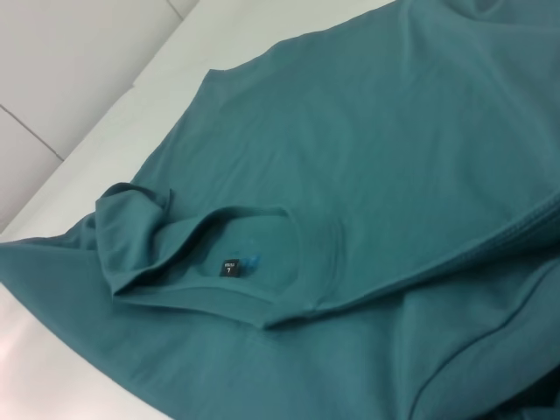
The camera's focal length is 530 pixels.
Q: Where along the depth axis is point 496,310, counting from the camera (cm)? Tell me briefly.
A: Point 496,310 is at a depth of 26 centimetres.
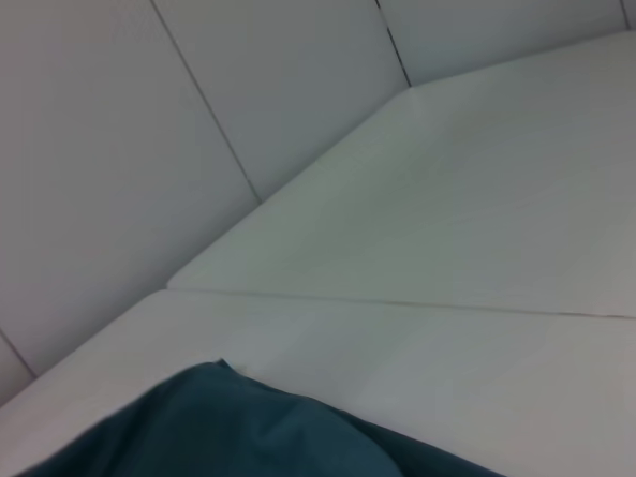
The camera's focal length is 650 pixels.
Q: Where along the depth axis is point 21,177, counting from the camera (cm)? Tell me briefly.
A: Point 21,177 is at a depth of 78 centimetres.
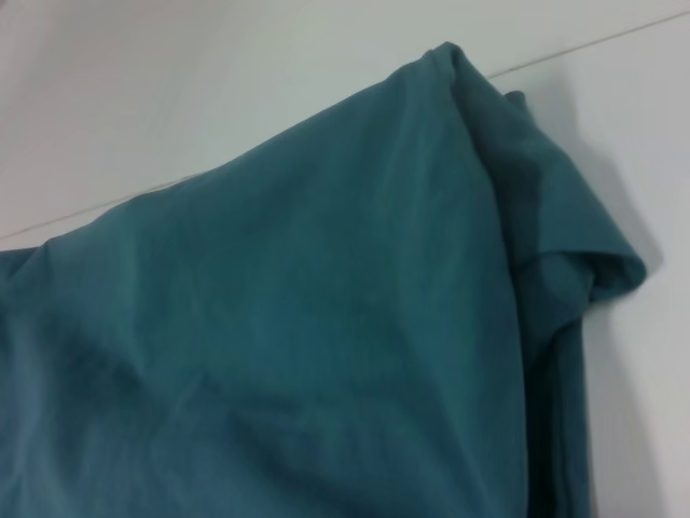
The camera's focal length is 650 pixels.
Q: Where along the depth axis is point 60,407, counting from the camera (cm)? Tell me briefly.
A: Point 60,407 is at a depth of 36 centimetres.
